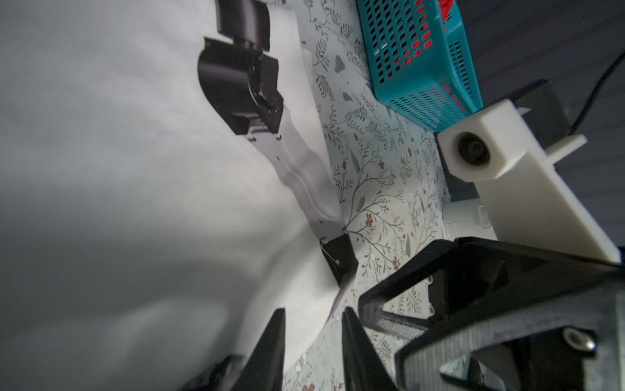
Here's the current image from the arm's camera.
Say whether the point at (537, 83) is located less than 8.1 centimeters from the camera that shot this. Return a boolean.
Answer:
False
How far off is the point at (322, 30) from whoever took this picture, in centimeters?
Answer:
25.9 centimeters
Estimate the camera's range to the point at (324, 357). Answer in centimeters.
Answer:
17.2 centimeters
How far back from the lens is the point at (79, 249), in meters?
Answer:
0.068 meters
